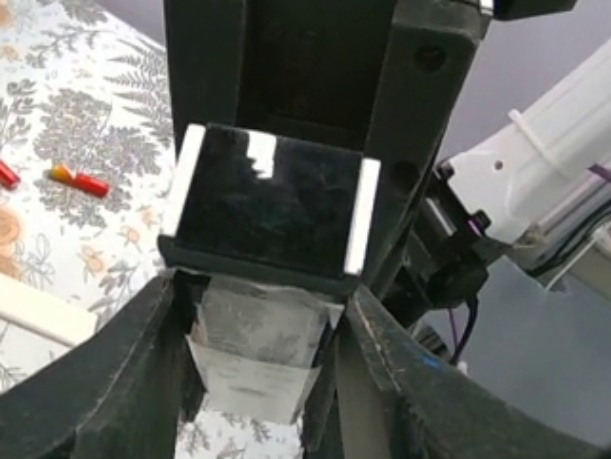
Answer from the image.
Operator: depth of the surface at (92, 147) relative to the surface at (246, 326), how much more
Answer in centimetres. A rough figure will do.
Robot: Just about 44cm.
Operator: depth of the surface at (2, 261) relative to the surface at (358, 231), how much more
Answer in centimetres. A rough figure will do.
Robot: Just about 34cm.
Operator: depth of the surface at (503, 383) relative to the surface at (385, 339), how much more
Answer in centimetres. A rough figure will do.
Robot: Just about 59cm.
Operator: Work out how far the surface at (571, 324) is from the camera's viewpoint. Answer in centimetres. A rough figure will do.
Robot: 87cm or so.
